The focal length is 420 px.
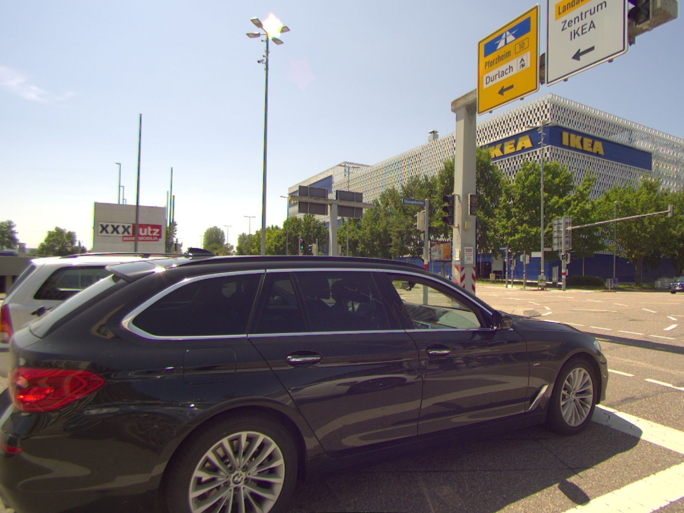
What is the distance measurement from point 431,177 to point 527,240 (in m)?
28.5

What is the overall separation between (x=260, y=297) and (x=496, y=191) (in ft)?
209

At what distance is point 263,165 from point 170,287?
22.1 metres

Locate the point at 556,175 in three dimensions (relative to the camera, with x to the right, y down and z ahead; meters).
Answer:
(28.58, -10.30, 54.73)

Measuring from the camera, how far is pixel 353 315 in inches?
160

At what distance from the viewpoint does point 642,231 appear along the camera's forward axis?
47.5m

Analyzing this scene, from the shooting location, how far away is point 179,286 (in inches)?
93.9

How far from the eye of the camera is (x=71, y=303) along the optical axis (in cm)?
222

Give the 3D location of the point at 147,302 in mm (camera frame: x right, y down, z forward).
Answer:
(-1020, 230, 2266)

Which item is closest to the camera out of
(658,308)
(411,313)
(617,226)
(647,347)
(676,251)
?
(411,313)

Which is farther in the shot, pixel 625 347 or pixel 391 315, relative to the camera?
pixel 625 347

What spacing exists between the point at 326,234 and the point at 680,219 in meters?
44.3

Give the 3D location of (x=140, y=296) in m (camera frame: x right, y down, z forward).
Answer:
(-1.04, 0.20, 2.23)

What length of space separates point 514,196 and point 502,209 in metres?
2.67

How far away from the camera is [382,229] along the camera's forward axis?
79177 mm

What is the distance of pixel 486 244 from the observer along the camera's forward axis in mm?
62304

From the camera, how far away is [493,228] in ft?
180

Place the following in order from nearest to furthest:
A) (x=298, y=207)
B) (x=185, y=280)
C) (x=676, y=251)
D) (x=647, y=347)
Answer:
(x=185, y=280), (x=647, y=347), (x=298, y=207), (x=676, y=251)

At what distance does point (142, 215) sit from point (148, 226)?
0.93 m

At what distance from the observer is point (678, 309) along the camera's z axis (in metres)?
13.6

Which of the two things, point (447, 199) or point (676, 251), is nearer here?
point (447, 199)

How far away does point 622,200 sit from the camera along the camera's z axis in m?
49.4

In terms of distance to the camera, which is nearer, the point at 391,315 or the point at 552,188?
the point at 391,315
